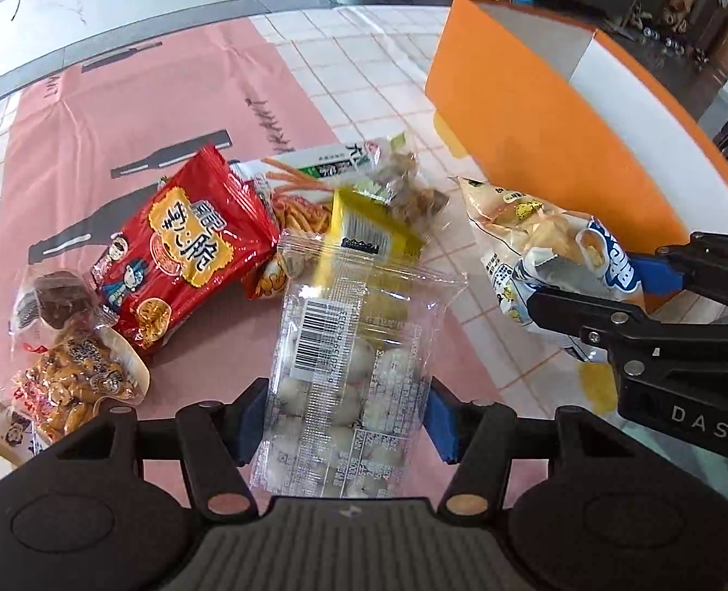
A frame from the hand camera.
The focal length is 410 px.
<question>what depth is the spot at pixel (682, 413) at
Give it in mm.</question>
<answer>92 millimetres.</answer>
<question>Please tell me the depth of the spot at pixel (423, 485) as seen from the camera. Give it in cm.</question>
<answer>21.0 centimetres.</answer>
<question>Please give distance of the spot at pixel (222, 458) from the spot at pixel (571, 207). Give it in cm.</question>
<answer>26.2 centimetres.</answer>
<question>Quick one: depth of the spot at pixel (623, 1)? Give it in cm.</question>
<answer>214.9 centimetres.</answer>
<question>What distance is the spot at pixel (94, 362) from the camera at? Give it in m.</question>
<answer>0.188 metres.</answer>
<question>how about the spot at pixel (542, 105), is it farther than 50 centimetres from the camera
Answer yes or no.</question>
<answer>No.</answer>
